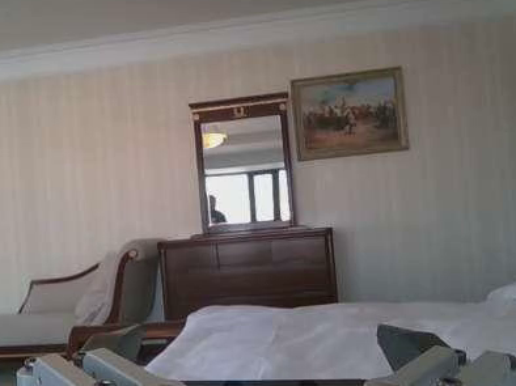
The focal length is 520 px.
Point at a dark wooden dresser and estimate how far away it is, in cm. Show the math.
Location: (270, 268)
Edges: (162, 280), (333, 262)
Size in pixels = √((333 - 162)² + (280 - 262)²) = 172 px
Physical size ≈ 112.4 cm
Distance = focal length × physical size / size in pixels = 520 × 112.4 / 172 = 339.8 cm
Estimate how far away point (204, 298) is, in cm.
340.3
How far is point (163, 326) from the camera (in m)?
1.888
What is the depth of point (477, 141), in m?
3.614
